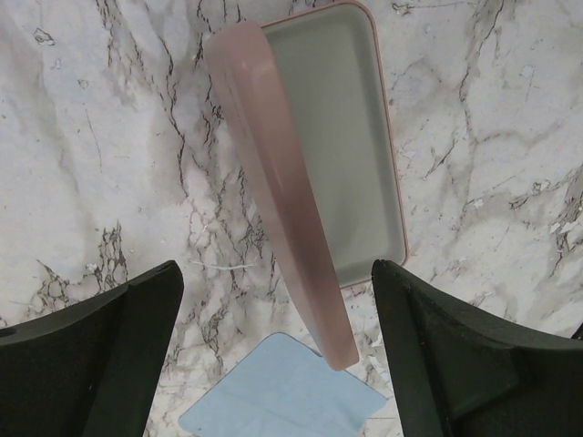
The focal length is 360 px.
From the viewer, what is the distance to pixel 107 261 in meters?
0.228

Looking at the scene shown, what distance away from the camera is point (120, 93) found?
0.607 ft

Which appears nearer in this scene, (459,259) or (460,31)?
(460,31)

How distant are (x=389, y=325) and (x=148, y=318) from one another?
0.266 ft

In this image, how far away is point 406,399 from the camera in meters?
0.109

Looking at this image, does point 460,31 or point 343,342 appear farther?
point 460,31

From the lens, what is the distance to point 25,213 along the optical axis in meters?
0.208

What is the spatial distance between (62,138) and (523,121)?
26.8 cm

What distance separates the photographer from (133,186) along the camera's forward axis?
0.208m

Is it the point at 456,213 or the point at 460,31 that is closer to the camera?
the point at 460,31

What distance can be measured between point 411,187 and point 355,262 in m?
0.064

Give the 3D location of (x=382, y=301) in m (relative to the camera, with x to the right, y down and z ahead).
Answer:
(0.033, 0.030, 0.135)

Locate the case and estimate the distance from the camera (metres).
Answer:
(350, 154), 0.214 metres

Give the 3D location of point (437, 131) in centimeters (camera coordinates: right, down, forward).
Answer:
(8.6, -5.5, 21.4)

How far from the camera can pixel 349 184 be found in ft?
0.730

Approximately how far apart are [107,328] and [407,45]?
19.1 centimetres

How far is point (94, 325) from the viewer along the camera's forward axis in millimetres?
82

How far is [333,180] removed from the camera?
0.220m
